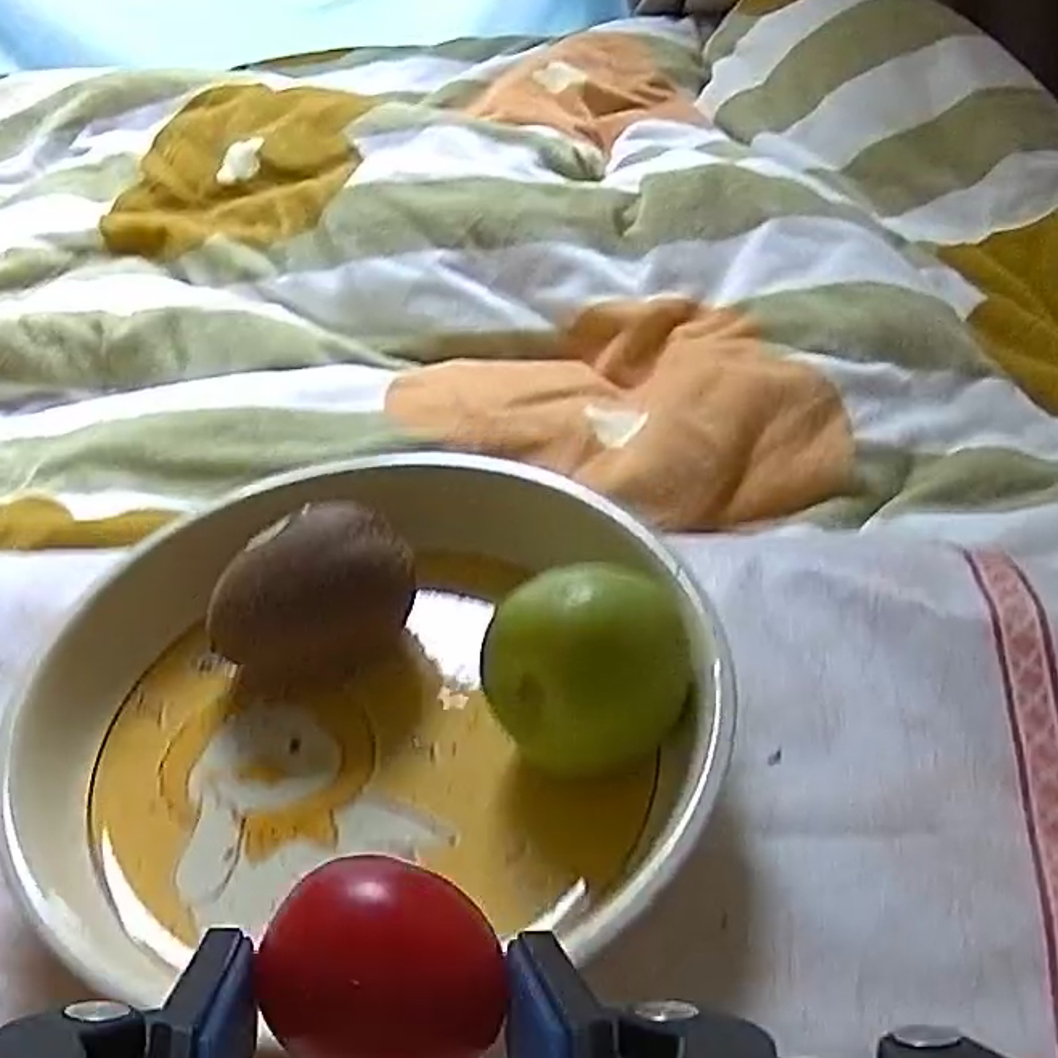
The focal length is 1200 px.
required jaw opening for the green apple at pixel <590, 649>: 5.4 centimeters.
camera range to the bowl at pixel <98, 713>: 35.9 centimeters.
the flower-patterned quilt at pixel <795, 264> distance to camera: 73.6 centimeters.
